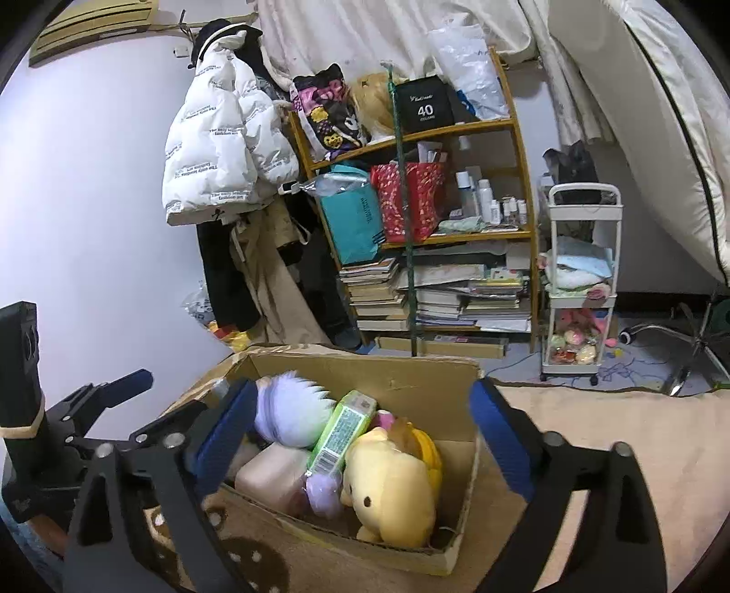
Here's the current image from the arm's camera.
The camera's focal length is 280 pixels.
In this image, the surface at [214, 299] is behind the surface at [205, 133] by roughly 0.374m.
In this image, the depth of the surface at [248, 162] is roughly 0.700m.
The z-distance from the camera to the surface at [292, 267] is 1.085m.
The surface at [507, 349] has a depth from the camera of 0.913m.
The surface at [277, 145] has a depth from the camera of 0.764m.
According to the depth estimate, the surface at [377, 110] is 0.722m from the camera.
